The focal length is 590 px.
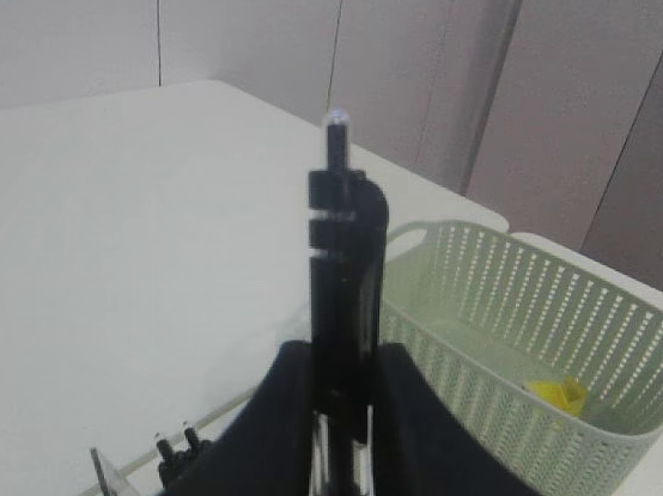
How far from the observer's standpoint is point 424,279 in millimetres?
508

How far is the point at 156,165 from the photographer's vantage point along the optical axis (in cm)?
71.1

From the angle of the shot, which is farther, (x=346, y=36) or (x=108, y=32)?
(x=346, y=36)

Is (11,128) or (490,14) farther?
(490,14)

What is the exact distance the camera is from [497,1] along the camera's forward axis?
1.554m

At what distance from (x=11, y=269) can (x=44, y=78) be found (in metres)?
0.408

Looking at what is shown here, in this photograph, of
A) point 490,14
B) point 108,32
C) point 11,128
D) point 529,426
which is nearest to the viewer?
point 529,426

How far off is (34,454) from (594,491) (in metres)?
0.330

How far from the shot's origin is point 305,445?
99mm

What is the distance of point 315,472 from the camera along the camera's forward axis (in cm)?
11.9

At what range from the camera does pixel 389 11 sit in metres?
1.254

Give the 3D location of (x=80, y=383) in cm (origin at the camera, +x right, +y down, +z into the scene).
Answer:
(-17.3, 9.3, 41.1)

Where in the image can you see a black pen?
(338, 148)

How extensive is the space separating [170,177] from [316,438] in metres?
0.614

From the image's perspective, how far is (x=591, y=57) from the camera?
1470 mm

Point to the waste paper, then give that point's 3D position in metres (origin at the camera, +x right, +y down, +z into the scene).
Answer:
[557,392], at (0.156, 0.100, 0.412)

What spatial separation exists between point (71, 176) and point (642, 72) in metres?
1.306

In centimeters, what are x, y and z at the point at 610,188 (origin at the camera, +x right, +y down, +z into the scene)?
(72.2, -15.5, 152.8)

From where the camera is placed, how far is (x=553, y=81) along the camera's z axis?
155.7 centimetres
